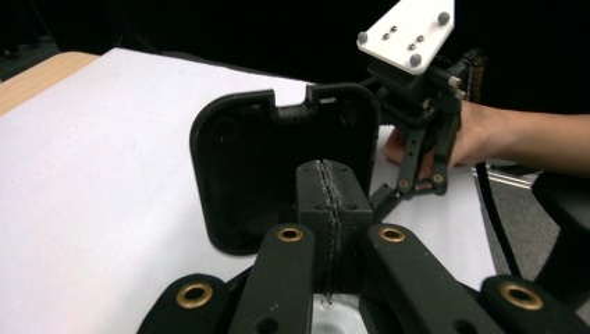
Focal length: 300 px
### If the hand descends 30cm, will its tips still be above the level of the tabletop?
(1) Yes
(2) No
(2) No

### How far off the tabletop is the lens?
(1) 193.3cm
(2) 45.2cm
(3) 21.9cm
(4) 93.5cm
(3) 21.9cm

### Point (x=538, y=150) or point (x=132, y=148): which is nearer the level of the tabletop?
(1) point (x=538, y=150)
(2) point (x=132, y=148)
(2) point (x=132, y=148)

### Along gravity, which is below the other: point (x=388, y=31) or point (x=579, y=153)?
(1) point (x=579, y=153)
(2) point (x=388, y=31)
(1) point (x=579, y=153)

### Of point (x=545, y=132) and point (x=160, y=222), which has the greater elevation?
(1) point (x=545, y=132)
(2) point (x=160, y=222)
(1) point (x=545, y=132)

